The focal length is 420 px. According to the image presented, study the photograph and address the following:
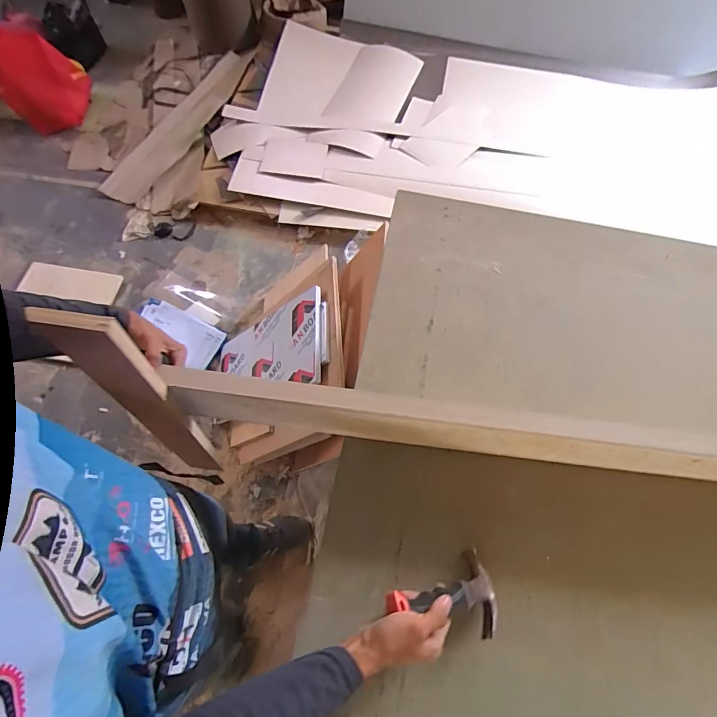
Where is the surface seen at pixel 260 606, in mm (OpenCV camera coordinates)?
(-286, 724, 1215)

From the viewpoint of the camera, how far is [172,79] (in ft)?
6.91

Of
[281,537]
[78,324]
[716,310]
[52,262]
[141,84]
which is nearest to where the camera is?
[78,324]

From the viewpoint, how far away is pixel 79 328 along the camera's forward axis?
0.42 meters

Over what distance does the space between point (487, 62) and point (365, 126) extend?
82.8 centimetres

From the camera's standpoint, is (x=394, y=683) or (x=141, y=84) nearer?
(x=394, y=683)

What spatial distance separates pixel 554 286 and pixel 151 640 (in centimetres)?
82.3

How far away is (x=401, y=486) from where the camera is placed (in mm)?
673

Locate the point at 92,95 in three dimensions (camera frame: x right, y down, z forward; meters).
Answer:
(-1.235, -1.223, 1.929)

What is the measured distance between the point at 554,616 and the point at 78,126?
2491 mm

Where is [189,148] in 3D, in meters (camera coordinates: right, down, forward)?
(-0.793, -0.986, 1.954)

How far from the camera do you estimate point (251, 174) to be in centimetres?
178.6

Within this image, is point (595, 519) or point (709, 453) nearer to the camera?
point (709, 453)

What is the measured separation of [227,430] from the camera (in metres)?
1.41

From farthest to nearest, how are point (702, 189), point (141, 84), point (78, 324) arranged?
point (141, 84) → point (702, 189) → point (78, 324)

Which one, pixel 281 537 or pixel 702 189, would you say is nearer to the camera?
pixel 281 537

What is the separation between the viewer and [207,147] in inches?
75.53

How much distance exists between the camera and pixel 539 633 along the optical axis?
561 mm

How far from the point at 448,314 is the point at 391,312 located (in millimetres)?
108

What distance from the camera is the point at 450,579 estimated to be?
56.9 cm

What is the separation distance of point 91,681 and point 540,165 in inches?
86.51

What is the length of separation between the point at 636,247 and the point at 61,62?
2.39 metres

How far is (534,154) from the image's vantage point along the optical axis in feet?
6.23
